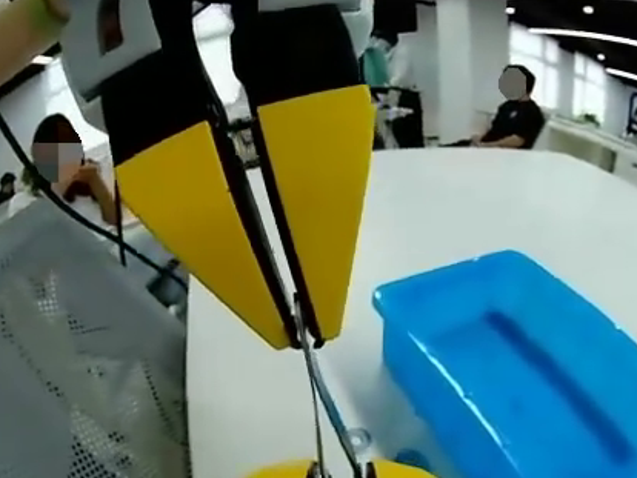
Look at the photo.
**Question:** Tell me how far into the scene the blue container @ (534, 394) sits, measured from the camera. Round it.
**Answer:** 0.15 meters

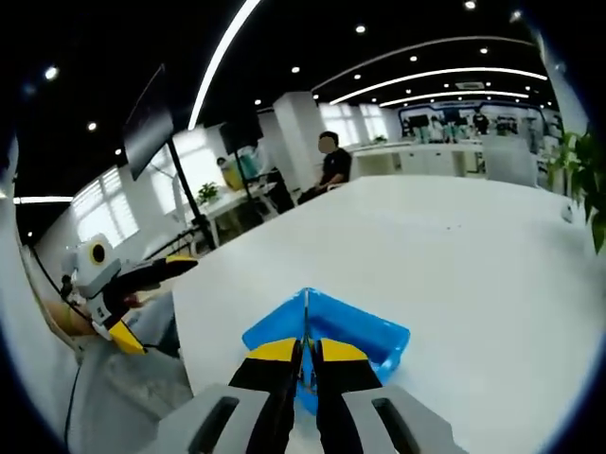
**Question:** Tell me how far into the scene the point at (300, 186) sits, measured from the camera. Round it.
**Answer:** 4.44 meters

